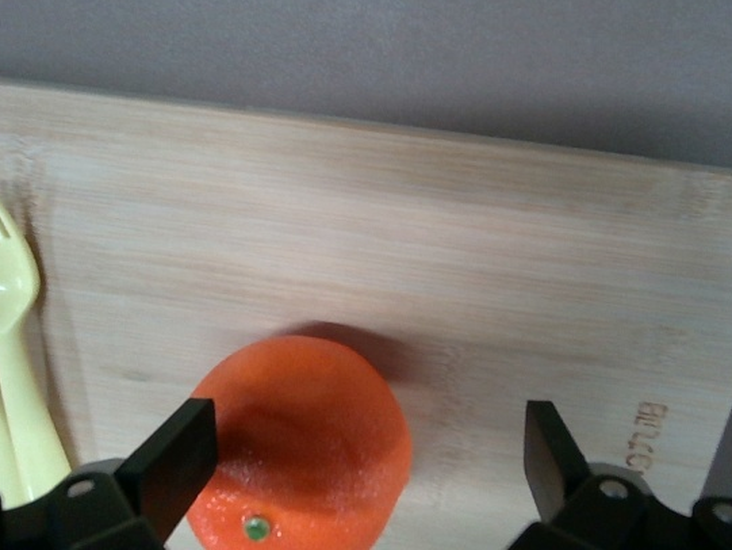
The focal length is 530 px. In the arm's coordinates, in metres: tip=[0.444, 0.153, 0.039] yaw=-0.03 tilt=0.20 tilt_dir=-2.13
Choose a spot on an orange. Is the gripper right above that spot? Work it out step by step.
Orange: at (301, 443)
Spot straight below the gripper: (371, 429)
Error right in the image ≈ -0.016 m
Error up in the image ≈ 0.008 m, after correcting for the viewing angle (in raw pixels, the point is below the landing spot)
Image right, in the arm's axes = (cos(yaw), sin(yaw)) = (cos(-0.03), sin(-0.03)) = (1.000, -0.030)
Image up, in the arm's axes = (-sin(yaw), cos(yaw)) = (0.030, 1.000)
Move = error right × image right + error up × image up = -0.016 × (1.000, -0.030) + 0.008 × (0.030, 1.000) = (-0.016, 0.008) m
New position = tip + move = (0.444, 0.153) + (-0.016, 0.008) = (0.428, 0.161) m
Distance to move = √((-0.016)² + 0.008²) = 0.018 m
Lined up (within 0.02 m)? 0.018 < 0.02, so yes
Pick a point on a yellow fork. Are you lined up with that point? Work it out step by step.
Yellow fork: at (2, 306)
Spot straight below the gripper: (371, 429)
Error right in the image ≈ -0.141 m
Error up in the image ≈ 0.028 m
Image right, in the arm's axes = (cos(yaw), sin(yaw)) = (cos(-0.03), sin(-0.03)) = (1.000, -0.030)
Image up, in the arm's axes = (-sin(yaw), cos(yaw)) = (0.030, 1.000)
Move = error right × image right + error up × image up = -0.141 × (1.000, -0.030) + 0.028 × (0.030, 1.000) = (-0.140, 0.032) m
New position = tip + move = (0.444, 0.153) + (-0.140, 0.032) = (0.304, 0.185) m
Distance to move = √((-0.140)² + 0.032²) = 0.144 m
Lined up (within 0.02 m)? 0.144 ≥ 0.02, so no
